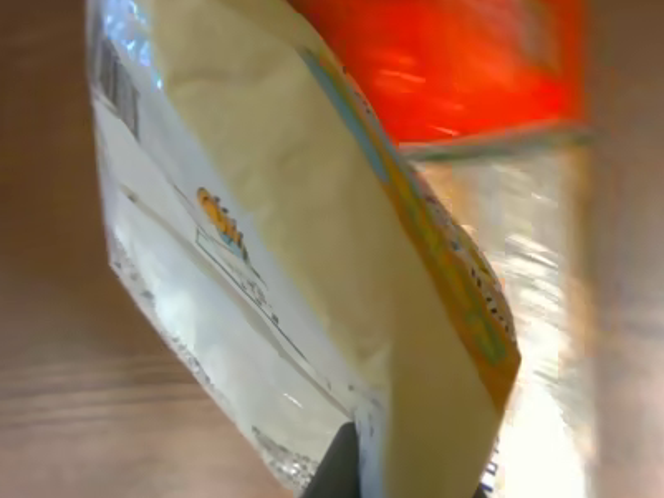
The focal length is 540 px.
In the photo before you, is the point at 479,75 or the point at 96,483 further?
the point at 96,483

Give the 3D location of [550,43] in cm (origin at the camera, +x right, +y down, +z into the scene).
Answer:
(7.3, -6.9, 17.2)

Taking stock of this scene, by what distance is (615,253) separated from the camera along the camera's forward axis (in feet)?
0.631

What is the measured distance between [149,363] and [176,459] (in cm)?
6.1

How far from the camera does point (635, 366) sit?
0.205 m

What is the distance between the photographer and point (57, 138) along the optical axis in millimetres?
253

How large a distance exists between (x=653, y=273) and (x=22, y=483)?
1.230ft

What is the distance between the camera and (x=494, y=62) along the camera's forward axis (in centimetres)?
17.9

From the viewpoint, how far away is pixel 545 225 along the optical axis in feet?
0.636

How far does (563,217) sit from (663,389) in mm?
86

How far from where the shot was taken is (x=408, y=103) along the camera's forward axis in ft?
0.628

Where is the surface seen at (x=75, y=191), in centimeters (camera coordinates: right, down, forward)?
(-11.6, -2.6, 26.0)

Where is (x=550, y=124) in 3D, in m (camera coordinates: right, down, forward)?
(0.077, -0.044, 0.181)

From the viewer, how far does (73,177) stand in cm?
25.8

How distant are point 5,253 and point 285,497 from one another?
0.189 meters

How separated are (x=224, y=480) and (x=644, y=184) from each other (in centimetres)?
25.5

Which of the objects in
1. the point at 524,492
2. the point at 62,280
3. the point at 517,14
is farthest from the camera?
the point at 62,280

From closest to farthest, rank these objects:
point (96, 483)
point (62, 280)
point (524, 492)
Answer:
1. point (524, 492)
2. point (62, 280)
3. point (96, 483)

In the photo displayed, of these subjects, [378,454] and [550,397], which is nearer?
[378,454]

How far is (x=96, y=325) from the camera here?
0.285 m

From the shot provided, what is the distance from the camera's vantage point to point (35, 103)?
0.823 feet

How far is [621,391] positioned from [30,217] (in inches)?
11.06
